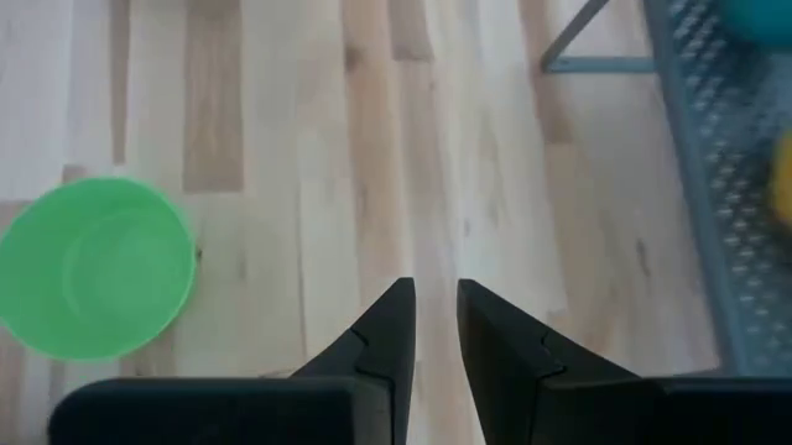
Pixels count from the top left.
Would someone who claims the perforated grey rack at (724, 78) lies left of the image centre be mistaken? Yes
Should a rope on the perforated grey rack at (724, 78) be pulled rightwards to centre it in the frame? No
